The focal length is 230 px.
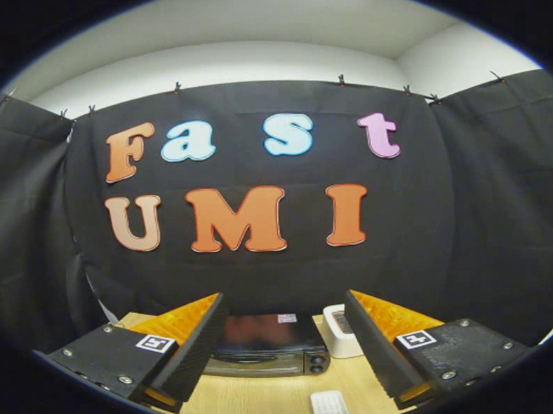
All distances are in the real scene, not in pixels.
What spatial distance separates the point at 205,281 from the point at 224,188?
0.45 metres

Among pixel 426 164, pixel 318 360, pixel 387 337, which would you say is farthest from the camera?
pixel 426 164

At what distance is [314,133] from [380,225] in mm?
515

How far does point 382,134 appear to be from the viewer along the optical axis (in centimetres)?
87.1

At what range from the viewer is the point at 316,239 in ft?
2.92

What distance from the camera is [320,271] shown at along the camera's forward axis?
893 mm

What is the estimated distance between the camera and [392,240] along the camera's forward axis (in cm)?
88.6

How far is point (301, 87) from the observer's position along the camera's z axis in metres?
0.87

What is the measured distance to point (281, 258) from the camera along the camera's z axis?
89.2cm

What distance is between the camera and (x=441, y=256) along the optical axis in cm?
87.1

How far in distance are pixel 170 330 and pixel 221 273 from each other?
0.86 meters

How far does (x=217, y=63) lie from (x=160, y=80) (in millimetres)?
334

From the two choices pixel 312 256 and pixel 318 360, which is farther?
pixel 312 256

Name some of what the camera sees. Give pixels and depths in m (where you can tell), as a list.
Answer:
- toaster oven [268,348]: 0.474 m
- light wooden table [278,397]
- black cloth wall [461,222]: 0.800 m

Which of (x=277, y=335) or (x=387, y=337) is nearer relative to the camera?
(x=387, y=337)

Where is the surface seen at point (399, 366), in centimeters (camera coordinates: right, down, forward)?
(4.7, 6.9, 5.7)

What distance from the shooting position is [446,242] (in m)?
0.87

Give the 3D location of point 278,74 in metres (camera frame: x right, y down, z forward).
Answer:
(0.002, -0.772, 0.979)
